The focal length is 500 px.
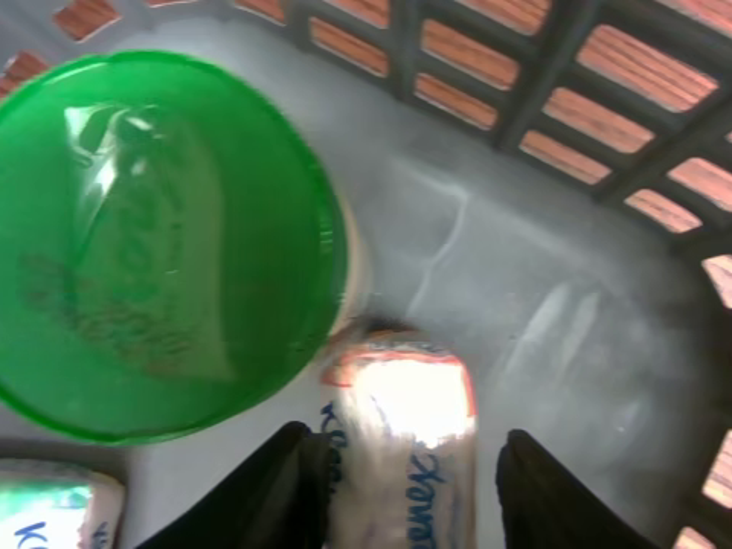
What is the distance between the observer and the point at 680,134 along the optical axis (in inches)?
3.98

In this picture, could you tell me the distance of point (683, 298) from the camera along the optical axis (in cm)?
14.5

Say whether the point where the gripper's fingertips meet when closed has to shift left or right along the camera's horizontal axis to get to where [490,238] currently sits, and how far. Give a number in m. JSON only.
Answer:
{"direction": "right", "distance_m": 0.034}

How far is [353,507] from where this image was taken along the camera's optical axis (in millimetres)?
82

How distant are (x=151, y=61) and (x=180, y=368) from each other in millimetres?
51

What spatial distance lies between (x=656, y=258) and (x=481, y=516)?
3.89 inches

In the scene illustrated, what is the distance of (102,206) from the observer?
87 mm

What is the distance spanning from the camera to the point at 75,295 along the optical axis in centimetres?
8.7

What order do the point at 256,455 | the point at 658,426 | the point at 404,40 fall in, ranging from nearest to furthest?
the point at 256,455 → the point at 404,40 → the point at 658,426

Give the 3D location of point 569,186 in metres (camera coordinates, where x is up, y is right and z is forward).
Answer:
(0.027, 0.062, 0.146)

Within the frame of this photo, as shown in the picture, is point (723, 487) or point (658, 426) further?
point (658, 426)

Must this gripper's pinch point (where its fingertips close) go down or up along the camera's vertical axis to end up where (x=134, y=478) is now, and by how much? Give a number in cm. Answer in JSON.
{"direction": "down", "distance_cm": 3.3}

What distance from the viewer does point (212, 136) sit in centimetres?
8.6

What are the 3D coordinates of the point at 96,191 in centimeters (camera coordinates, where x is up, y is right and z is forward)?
(1.4, -4.5, 8.7)

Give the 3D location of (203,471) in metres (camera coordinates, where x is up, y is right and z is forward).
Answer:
(-0.064, -0.052, 0.165)

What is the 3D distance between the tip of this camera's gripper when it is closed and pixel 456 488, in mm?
16

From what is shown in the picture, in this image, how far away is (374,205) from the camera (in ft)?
0.542

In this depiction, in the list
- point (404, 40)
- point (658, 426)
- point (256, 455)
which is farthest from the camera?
point (658, 426)

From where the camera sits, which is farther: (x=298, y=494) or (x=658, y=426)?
(x=658, y=426)

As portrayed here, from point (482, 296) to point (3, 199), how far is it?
124 mm

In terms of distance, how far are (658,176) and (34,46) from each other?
175 mm

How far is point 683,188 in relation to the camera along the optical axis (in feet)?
0.385

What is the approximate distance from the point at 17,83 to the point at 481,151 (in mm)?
138

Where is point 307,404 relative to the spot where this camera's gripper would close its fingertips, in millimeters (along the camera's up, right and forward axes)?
(-9, -26, 69)

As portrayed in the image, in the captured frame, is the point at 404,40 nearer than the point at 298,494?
No

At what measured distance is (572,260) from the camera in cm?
15.7

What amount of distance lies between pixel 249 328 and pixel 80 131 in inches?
1.71
